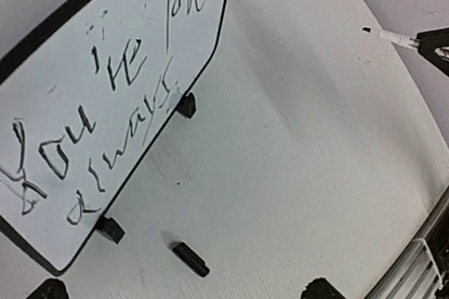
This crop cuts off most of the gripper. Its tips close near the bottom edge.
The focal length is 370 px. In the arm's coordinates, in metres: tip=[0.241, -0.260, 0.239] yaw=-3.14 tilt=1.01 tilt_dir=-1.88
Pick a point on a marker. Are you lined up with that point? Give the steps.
Marker: pixel (181, 249)
Where the gripper would land if lowered vertically: (72, 289)
Gap right in the image ≈ 0.099 m
Gap up in the image ≈ 0.044 m
Image right, in the arm's axes = (cos(yaw), sin(yaw)) = (cos(-3.14), sin(-3.14)) = (-1.000, -0.002)
Image up, in the arm's axes = (-sin(yaw), cos(yaw)) = (0.002, -1.000)
Move = gap right × image right + gap up × image up = 0.099 × (-1.000, -0.002) + 0.044 × (0.002, -1.000) = (-0.099, -0.044) m
Goal = tip + move = (0.241, -0.260) + (-0.099, -0.044) = (0.142, -0.304) m
Distance to move = √((-0.099)² + (-0.044)²) = 0.108 m
Lined up (within 0.02 m)? 0.108 ≥ 0.02, so no
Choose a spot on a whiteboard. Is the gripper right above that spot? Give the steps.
Whiteboard: pixel (41, 144)
Where the gripper would land if lowered vertically: (72, 289)
Gap right in the image ≈ -0.044 m
Gap up in the image ≈ 0.067 m
Image right, in the arm's axes = (cos(yaw), sin(yaw)) = (cos(-3.14), sin(-3.14)) = (-1.000, -0.002)
Image up, in the arm's axes = (-sin(yaw), cos(yaw)) = (0.002, -1.000)
Move = gap right × image right + gap up × image up = -0.044 × (-1.000, -0.002) + 0.067 × (0.002, -1.000) = (0.044, -0.067) m
Goal = tip + move = (0.241, -0.260) + (0.044, -0.067) = (0.285, -0.327) m
Distance to move = √(0.044² + (-0.067)²) = 0.080 m
Lined up (within 0.02 m)? 0.080 ≥ 0.02, so no
